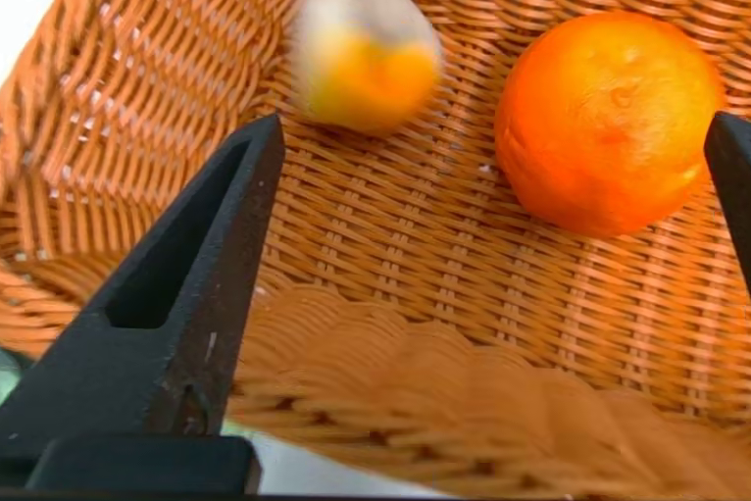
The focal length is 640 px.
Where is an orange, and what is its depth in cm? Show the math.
Location: (613, 94)
Edge pixels: (580, 232), (632, 14)
Apparent size = sqrt((632 - 580)**2 + (232 - 14)**2) = 224 px
Real size ~ 7.0 cm
Distance = focal length * real size / apparent size = 640 * 7.0 / 224 = 20.0 cm
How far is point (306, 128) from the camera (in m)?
0.258
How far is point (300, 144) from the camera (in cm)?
25.5
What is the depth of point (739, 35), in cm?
23.6
